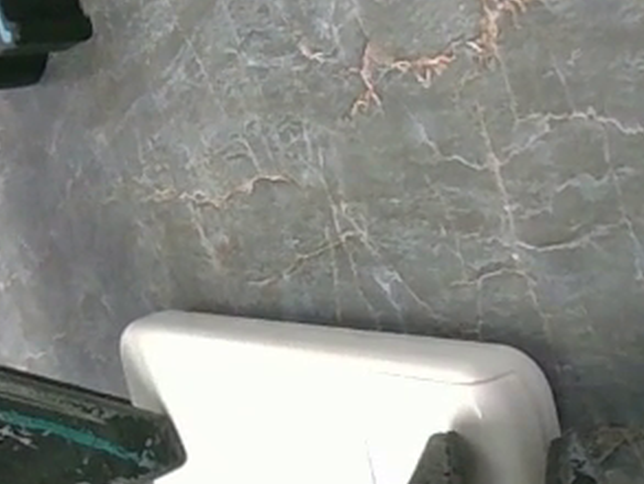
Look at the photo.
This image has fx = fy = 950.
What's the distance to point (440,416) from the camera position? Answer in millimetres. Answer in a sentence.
From the lens, point (440,416) is about 146 mm away.
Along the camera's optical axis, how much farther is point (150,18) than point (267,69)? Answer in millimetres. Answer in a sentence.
Behind point (267,69), at a greater camera distance, sits point (150,18), by 32 mm.
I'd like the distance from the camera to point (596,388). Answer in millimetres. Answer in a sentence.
From the viewpoint of this photo, point (596,388) is 141 mm away.
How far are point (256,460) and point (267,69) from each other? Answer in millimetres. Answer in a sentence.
The 3D distance between point (256,460) and point (267,69) comes to 79 mm.
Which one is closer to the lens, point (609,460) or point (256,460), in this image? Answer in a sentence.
In the depth comparison of point (609,460) and point (256,460), the closer one is point (609,460).
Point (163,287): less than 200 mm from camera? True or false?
False.
